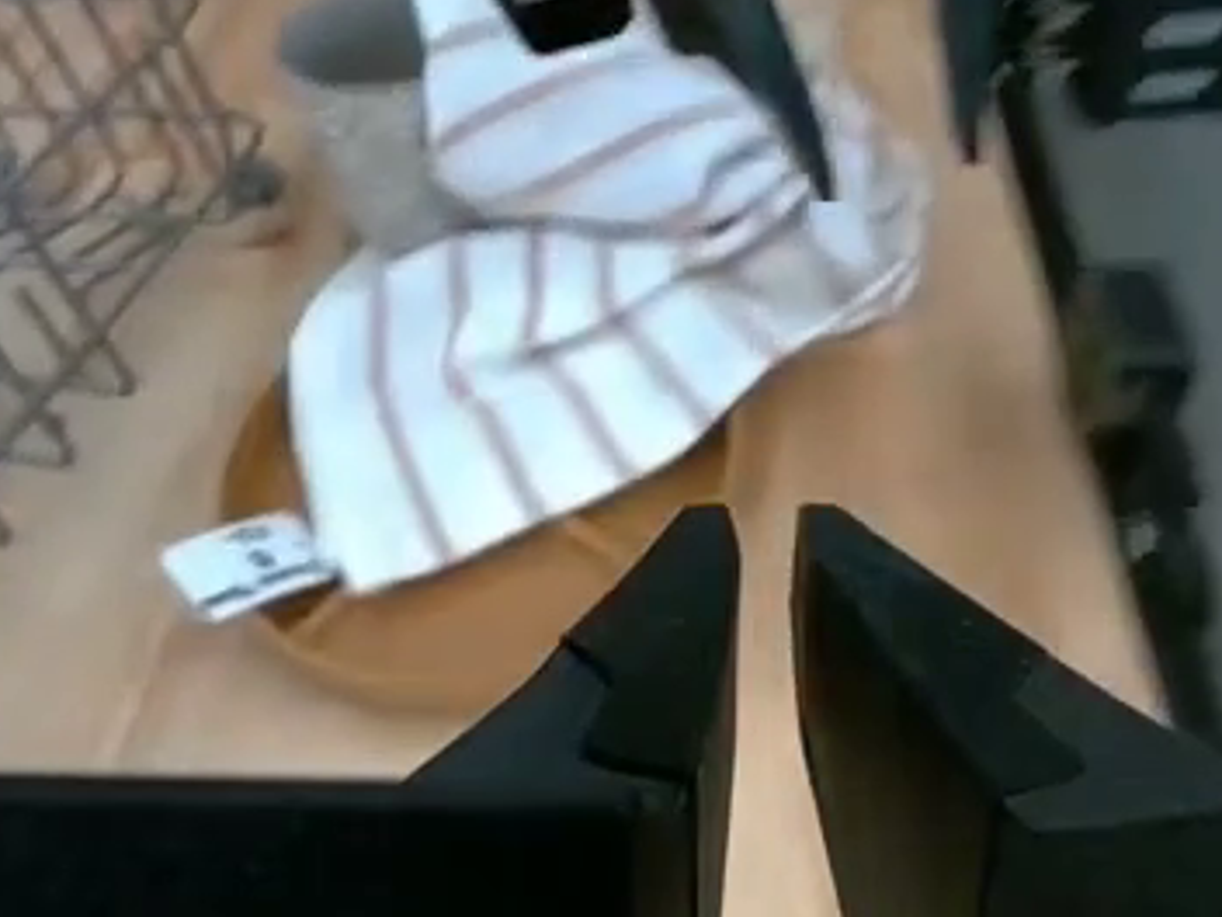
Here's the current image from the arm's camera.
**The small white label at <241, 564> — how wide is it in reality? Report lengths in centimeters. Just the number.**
4

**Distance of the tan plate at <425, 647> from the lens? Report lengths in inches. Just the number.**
14

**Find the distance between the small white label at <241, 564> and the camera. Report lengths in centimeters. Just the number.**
37

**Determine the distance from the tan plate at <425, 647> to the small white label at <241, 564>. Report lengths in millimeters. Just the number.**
67

